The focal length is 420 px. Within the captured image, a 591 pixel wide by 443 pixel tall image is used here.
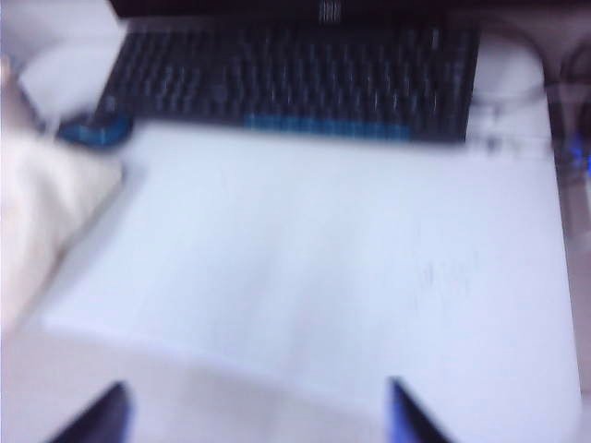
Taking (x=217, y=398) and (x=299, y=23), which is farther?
(x=299, y=23)

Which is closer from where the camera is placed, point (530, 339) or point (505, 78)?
point (530, 339)

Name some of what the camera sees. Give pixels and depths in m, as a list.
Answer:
- keyboard [296, 78]: 0.470 m
- cloth [42, 221]: 0.394 m

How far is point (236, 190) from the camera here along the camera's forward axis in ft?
1.429

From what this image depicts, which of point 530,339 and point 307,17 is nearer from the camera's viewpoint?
point 530,339

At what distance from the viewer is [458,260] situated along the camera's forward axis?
34.5 cm

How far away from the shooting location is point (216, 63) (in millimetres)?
509

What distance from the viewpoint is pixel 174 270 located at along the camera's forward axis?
1.274 ft

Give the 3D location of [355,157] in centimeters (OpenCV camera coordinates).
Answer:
(5.6, -6.5, 43.4)

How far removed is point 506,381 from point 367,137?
0.254 meters

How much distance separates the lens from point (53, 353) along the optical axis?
42.2 cm

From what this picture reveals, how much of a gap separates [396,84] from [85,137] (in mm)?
358

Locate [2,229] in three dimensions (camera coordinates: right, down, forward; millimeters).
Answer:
(-282, 9, 398)

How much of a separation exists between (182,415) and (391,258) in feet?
0.738

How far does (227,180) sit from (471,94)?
0.261 m

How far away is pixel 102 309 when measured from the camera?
0.376 metres

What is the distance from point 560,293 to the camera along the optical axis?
31.3cm

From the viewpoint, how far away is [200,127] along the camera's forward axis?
19.96 inches
